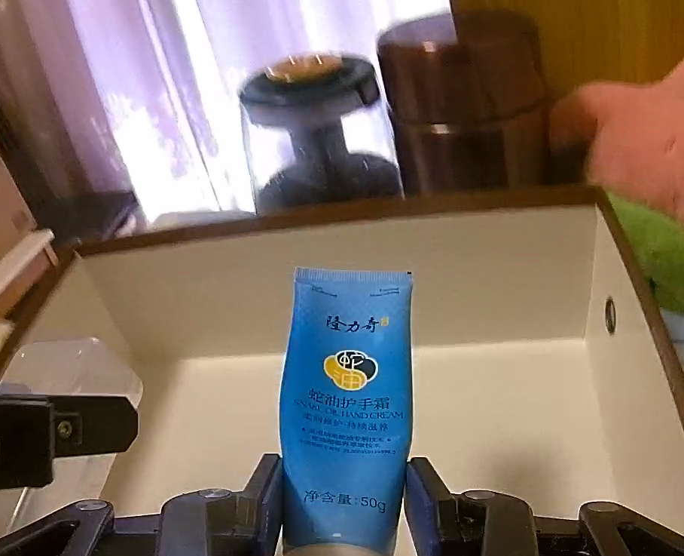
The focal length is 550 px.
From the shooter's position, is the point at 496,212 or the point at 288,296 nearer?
the point at 496,212

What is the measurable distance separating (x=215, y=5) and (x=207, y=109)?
30.5 cm

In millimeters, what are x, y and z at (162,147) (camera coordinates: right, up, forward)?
(-558, 416, 1673)

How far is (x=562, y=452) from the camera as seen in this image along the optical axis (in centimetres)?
29.4

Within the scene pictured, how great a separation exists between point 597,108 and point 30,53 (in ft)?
6.003

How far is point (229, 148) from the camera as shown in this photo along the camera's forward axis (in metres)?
1.580

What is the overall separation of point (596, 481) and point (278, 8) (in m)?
1.340

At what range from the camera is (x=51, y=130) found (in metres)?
1.768

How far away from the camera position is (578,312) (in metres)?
0.343

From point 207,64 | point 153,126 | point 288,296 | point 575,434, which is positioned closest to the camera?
point 575,434

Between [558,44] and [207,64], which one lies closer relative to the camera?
[558,44]

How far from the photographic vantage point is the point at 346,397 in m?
0.142

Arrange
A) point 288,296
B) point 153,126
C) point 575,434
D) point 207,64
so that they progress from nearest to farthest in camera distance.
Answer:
point 575,434 → point 288,296 → point 207,64 → point 153,126

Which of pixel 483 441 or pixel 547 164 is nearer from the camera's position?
pixel 483 441

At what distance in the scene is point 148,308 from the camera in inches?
15.32

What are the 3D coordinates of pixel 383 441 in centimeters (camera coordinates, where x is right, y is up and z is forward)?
(1.0, -4.0, 13.3)

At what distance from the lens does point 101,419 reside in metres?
0.156

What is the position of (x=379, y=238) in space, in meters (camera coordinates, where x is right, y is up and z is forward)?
(0.022, 0.023, 0.328)

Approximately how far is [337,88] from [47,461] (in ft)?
1.056

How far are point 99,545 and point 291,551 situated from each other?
5.4 centimetres

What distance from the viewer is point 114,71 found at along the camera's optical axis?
1.531m

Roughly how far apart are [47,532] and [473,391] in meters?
0.300

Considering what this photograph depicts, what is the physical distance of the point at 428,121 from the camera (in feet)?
1.164
